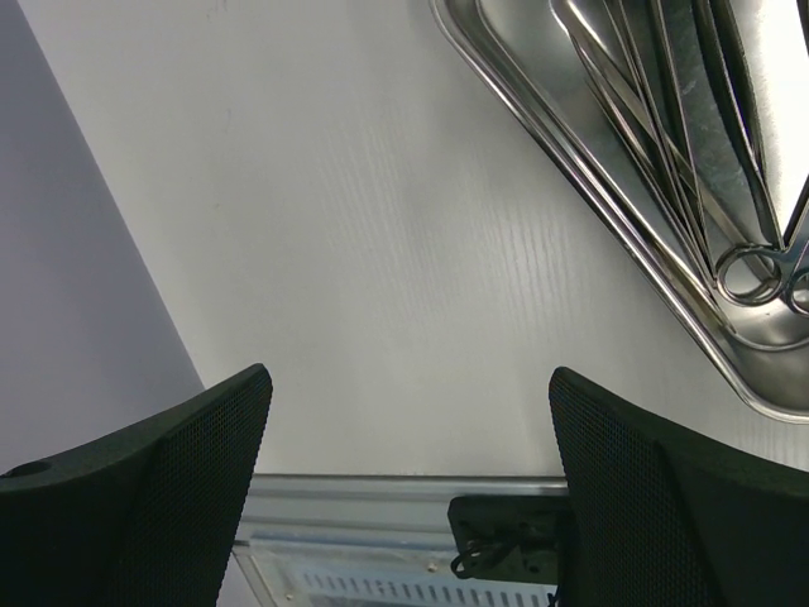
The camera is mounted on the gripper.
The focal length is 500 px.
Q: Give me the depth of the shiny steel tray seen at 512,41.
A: I'd say 20.3 cm.
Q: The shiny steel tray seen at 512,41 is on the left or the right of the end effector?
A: Right, that's it.
